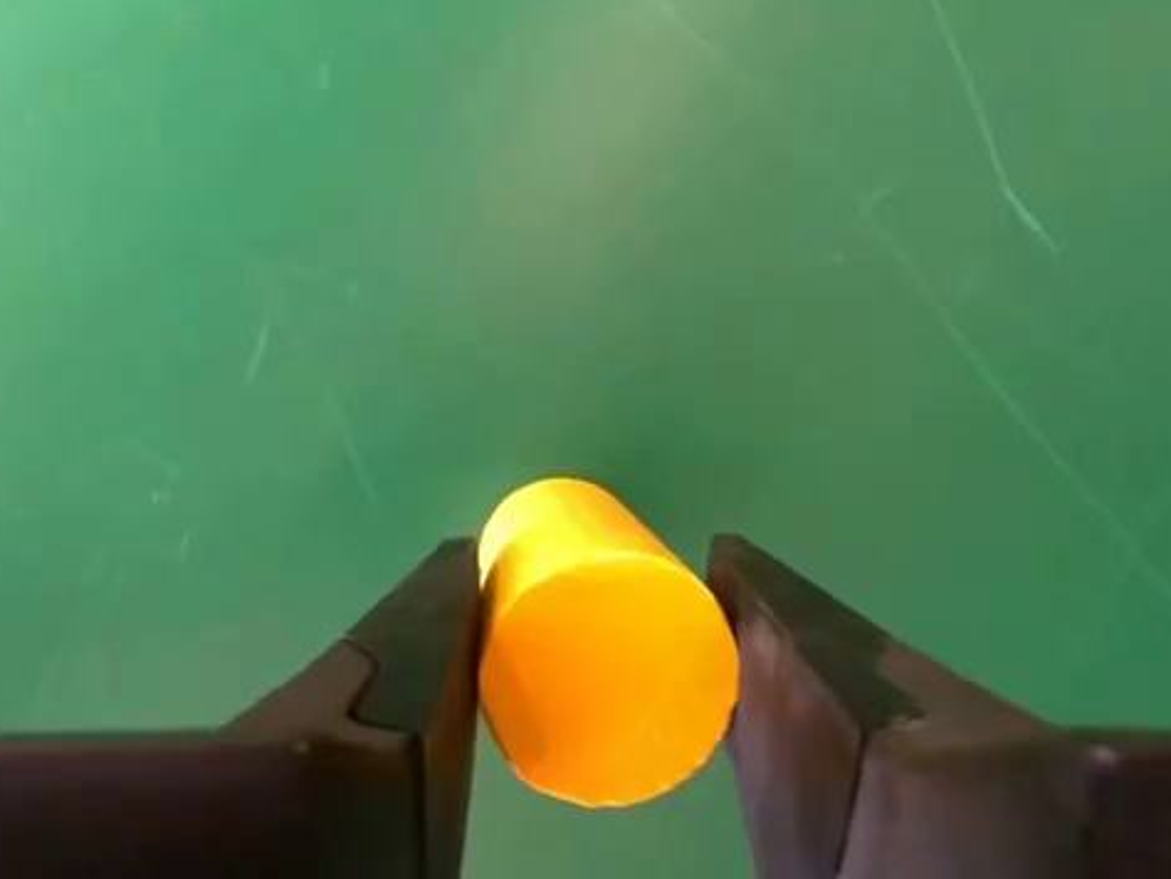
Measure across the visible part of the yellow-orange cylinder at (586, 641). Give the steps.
Real span ≈ 2.7 cm
Edges: (482, 641), (734, 641)
Apparent span = 734 − 482 = 252 px
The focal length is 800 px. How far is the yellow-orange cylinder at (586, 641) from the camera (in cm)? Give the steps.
Depth = focal length × real span / apparent span = 800 × 2.7 / 252 = 8.6 cm
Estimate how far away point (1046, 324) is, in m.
0.153
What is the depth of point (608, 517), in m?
0.108
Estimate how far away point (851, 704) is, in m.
0.064
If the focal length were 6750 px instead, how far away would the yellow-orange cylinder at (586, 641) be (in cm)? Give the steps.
Depth = focal length × real span / apparent span = 6750 × 2.7 / 252 = 72.3 cm
